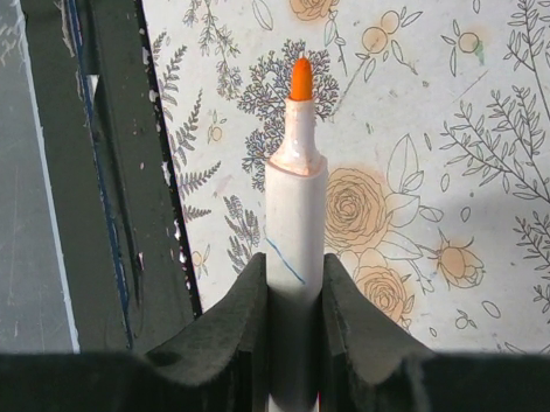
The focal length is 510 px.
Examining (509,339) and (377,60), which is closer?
(509,339)

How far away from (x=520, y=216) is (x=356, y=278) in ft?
0.255

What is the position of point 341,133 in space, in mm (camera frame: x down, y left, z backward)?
(-34, -31, -236)

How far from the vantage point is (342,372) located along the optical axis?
67 mm

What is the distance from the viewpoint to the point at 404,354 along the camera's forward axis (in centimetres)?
7.5

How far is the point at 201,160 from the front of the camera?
0.290 meters

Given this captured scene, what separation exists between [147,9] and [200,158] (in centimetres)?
10.0

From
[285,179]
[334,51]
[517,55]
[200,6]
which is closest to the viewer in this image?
[285,179]

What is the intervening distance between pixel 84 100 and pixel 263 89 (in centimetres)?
14.9

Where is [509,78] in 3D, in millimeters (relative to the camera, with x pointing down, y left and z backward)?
(-50, -91, -192)

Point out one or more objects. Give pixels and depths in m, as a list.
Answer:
- round white marker barrel (293, 209): 0.105 m

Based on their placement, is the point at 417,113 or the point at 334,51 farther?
the point at 334,51

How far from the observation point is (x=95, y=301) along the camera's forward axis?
1.154 feet

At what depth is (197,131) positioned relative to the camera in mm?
290

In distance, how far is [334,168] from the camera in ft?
0.785

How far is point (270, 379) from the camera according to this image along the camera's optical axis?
121 mm

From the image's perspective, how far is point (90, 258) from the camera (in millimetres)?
353

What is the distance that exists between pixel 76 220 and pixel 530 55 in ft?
0.987
